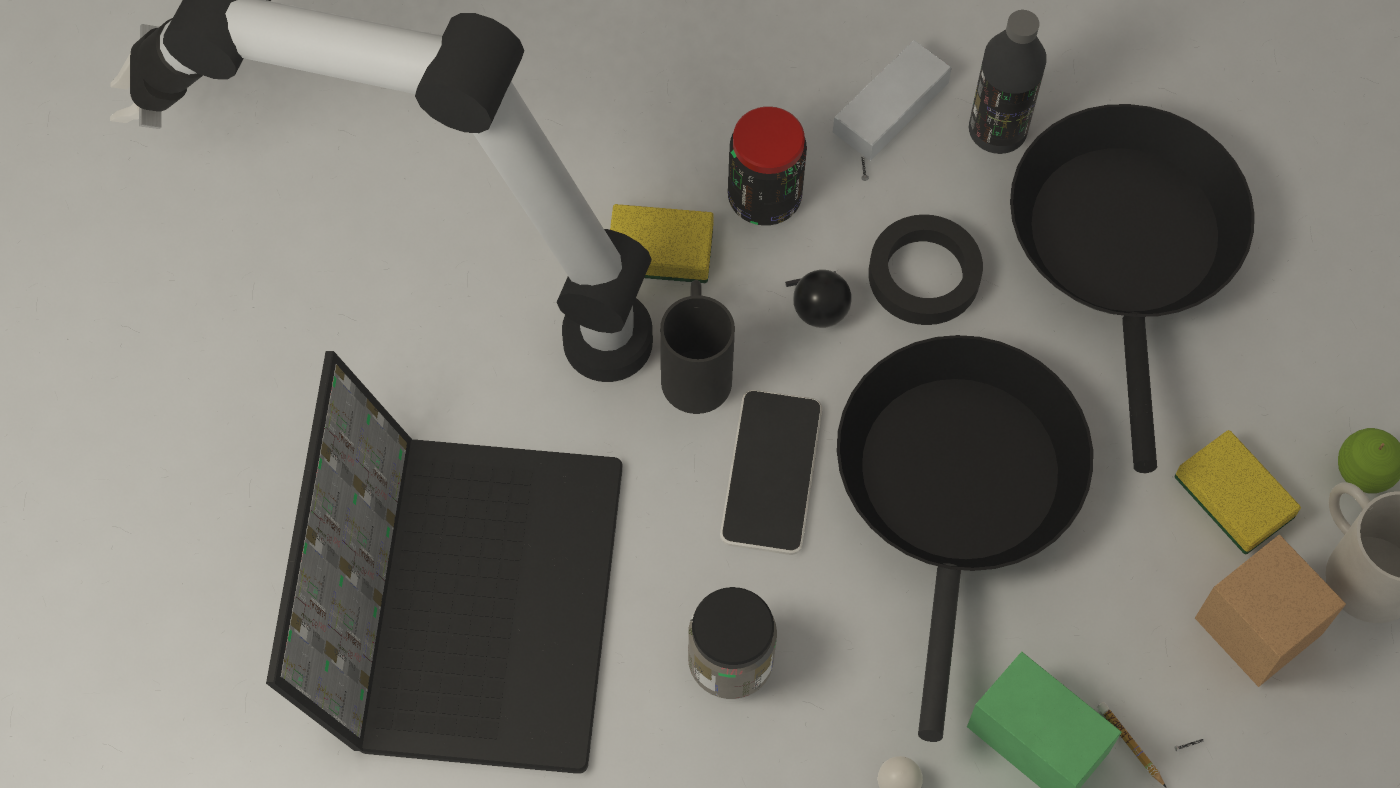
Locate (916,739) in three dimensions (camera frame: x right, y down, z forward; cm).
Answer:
(19.5, 31.2, 207.7)

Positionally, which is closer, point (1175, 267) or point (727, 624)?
point (727, 624)

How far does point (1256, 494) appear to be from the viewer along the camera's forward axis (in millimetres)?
2154

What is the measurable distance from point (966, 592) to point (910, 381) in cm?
21.6

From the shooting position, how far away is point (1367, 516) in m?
2.101

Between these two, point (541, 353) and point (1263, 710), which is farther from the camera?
point (541, 353)

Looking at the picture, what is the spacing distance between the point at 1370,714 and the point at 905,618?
0.429 meters

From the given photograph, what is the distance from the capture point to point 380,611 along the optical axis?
210.3 centimetres

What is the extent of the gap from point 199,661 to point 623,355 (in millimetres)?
485

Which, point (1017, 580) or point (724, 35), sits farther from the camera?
point (724, 35)

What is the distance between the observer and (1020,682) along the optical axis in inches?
79.84

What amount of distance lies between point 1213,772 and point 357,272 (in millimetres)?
944

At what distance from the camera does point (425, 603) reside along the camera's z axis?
211.3 cm

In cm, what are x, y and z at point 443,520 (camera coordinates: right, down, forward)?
(-23.9, 11.8, 214.8)

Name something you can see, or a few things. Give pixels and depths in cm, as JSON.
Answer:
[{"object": "ball", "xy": [822, 298], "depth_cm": 220.4}, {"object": "box", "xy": [1269, 610], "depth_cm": 204.2}]

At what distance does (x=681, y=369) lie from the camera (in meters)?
2.129

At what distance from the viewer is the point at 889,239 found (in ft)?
7.435

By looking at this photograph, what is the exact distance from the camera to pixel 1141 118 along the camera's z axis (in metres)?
2.315
